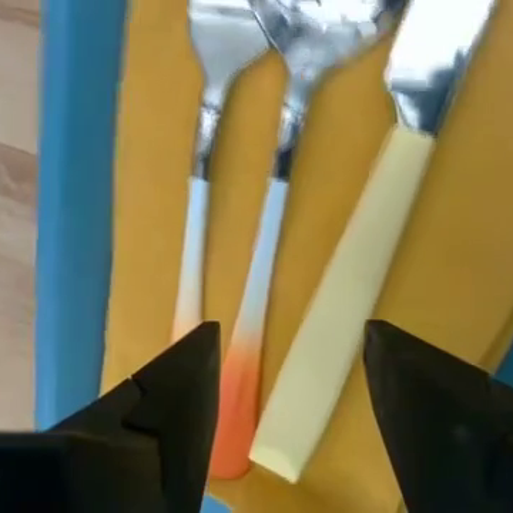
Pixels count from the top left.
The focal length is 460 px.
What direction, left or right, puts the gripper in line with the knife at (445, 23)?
Right.
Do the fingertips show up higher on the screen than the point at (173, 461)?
Yes.
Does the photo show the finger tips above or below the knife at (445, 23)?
In the photo, the finger tips are below the knife at (445, 23).
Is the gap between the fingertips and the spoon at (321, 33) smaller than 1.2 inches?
No.
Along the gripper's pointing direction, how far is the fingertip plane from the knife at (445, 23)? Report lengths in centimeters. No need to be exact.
1 centimeter.
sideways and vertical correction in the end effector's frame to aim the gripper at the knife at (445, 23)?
Move 1.2 inches right and 2.7 inches up.
